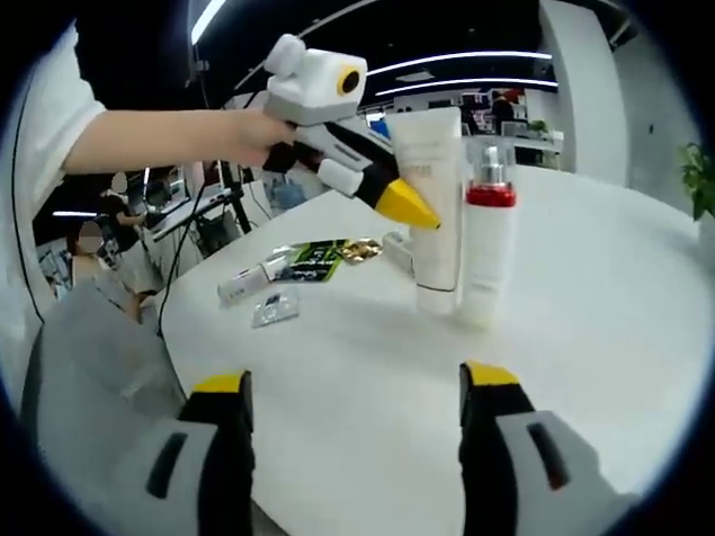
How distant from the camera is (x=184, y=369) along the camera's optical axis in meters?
0.215

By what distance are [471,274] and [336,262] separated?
22.0 centimetres

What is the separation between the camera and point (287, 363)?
212 mm

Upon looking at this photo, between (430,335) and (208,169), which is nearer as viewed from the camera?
(430,335)

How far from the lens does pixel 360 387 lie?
6.95 inches

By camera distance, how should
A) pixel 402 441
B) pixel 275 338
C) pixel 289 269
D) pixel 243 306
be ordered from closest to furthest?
1. pixel 402 441
2. pixel 275 338
3. pixel 243 306
4. pixel 289 269

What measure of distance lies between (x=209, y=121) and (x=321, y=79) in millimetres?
121

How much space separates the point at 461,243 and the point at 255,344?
0.236 meters

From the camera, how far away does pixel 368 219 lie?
19.44 inches

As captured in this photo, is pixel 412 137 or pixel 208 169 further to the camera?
pixel 208 169

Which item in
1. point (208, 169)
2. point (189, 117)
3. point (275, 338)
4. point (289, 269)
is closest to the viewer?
point (189, 117)

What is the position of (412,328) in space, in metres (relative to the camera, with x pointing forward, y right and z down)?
(0.221, 0.054, 0.059)

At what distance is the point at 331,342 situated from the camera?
22.6 centimetres

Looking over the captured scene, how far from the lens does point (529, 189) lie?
0.490 meters

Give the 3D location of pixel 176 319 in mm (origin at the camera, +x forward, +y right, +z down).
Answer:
(316, -315, 90)

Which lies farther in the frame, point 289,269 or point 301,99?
point 289,269

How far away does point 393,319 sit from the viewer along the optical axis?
23.7cm

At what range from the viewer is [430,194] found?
16.8cm

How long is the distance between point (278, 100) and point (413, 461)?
281 mm

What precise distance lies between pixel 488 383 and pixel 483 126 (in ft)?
15.454

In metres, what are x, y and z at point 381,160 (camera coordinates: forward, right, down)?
(0.203, 0.022, -0.100)

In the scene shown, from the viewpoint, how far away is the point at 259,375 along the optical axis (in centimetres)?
20.3

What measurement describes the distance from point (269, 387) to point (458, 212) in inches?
8.79
